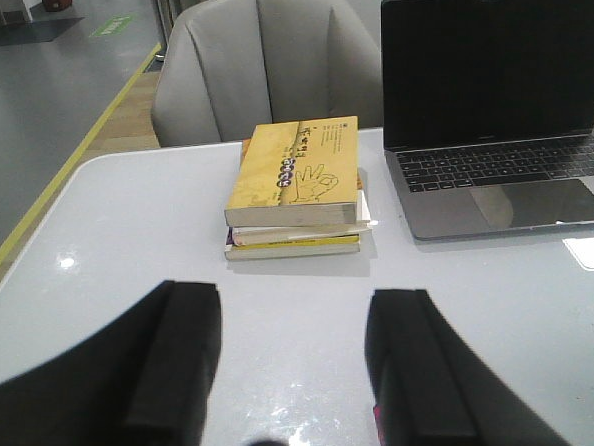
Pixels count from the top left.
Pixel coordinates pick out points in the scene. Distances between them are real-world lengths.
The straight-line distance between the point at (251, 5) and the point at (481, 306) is 79 cm.
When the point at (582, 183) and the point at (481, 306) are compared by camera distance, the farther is the point at (582, 183).
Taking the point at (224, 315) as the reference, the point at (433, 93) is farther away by 18 cm.
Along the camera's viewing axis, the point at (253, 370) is 44 cm out.
